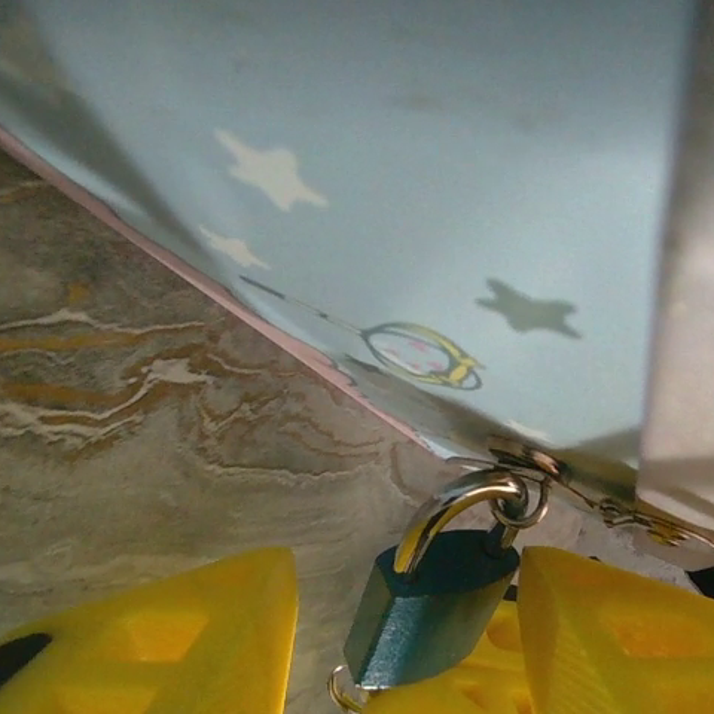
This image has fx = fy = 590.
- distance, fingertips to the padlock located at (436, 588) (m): 0.01
